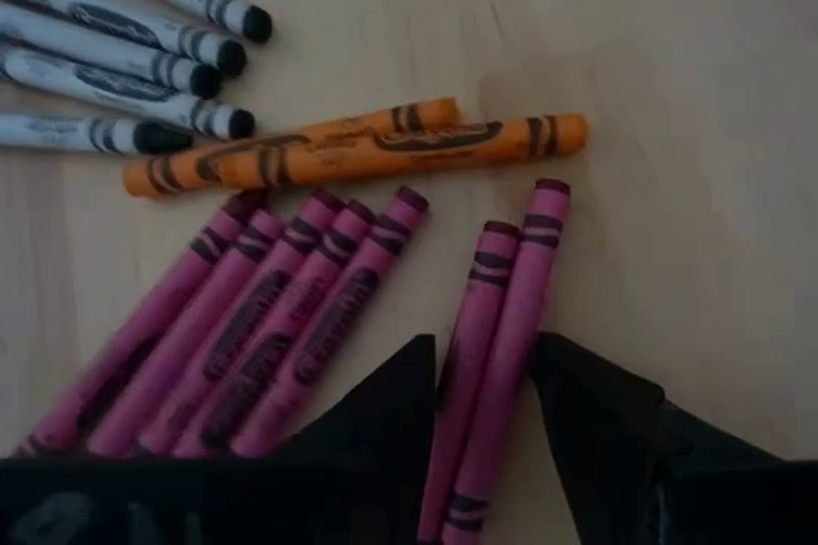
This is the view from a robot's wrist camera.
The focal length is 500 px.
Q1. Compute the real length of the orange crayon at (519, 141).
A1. approximately 8.4 centimetres

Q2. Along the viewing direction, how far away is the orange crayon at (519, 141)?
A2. approximately 11.5 centimetres

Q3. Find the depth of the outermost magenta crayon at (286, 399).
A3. approximately 11.0 centimetres

